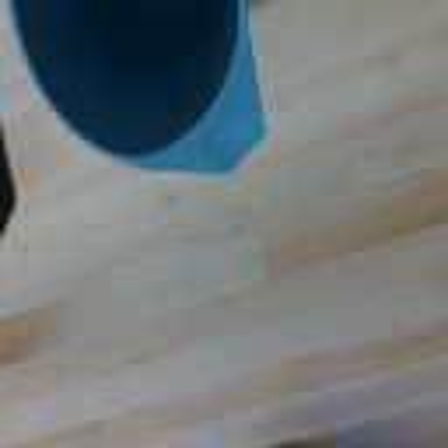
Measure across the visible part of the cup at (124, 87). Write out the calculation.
True size ≈ 7.8 cm
Edge pixels: (40, 87), (257, 87)
Size in pixels = 257 − 40 = 217 px
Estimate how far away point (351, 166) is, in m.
0.285
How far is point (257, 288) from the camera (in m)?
0.331
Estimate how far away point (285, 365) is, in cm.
37.1
